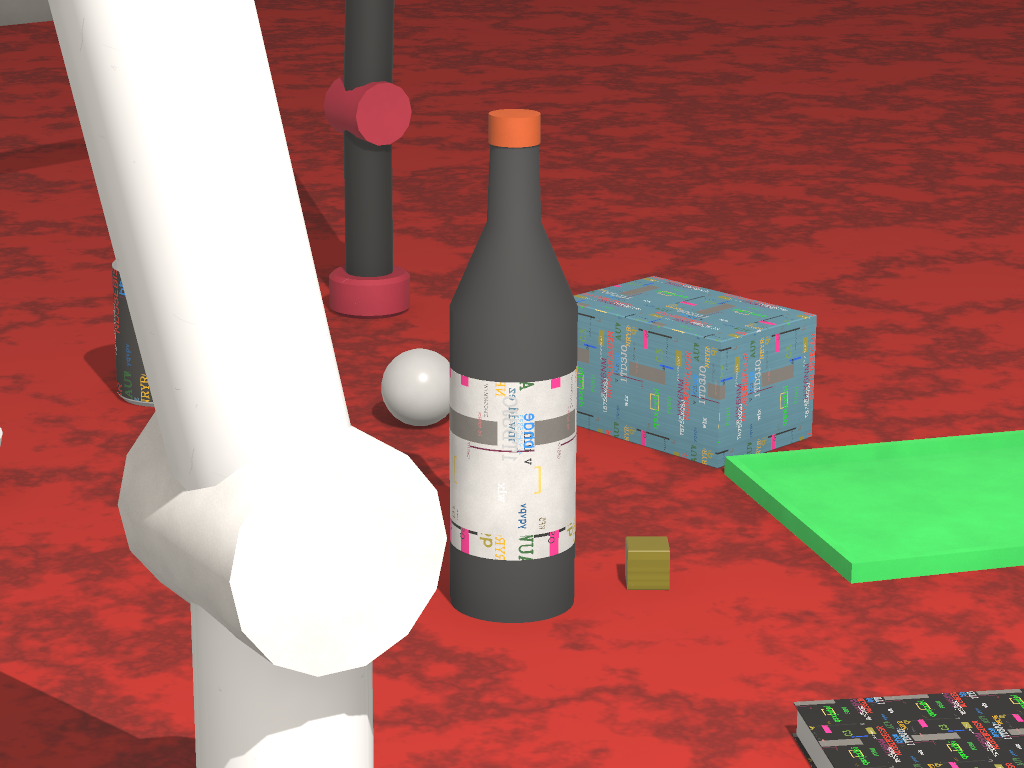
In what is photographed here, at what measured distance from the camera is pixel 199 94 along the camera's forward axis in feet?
3.051

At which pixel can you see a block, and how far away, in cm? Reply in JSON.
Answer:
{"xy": [647, 563], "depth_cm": 150.4}

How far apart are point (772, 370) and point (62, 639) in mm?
581

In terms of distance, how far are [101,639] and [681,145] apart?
1.591 metres

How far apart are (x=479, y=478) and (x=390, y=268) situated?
28.51 inches

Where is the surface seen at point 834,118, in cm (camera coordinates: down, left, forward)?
(-33.5, -40.7, 307.1)

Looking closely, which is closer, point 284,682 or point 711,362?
point 284,682

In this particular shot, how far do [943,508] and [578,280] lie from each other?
26.78 inches

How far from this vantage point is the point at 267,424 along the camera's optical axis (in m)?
0.983

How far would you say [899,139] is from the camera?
293.8 cm

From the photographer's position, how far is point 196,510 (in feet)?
3.276

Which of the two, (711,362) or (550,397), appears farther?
(711,362)

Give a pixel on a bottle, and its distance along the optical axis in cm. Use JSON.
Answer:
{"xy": [513, 400], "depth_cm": 141.7}

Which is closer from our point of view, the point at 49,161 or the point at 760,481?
the point at 760,481

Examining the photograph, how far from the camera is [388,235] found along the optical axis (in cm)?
212.7

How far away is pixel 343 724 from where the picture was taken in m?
1.039

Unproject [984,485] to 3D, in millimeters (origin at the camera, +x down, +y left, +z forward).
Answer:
(71, -329, 1695)

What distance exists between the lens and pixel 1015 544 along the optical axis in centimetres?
155.3

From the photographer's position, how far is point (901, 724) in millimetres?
1274
